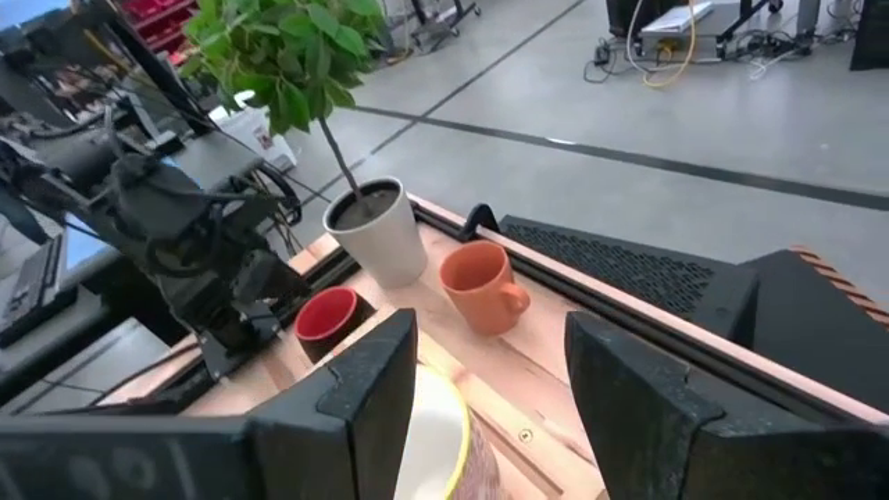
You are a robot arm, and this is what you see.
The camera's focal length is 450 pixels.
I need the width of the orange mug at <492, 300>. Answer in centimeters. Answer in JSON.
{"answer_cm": 7.9}

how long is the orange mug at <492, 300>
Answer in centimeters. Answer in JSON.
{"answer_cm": 12.0}

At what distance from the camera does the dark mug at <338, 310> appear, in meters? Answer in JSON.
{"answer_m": 0.591}

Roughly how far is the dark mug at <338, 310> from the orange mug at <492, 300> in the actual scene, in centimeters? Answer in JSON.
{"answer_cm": 20.4}

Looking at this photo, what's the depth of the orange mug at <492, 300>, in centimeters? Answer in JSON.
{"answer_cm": 53.8}

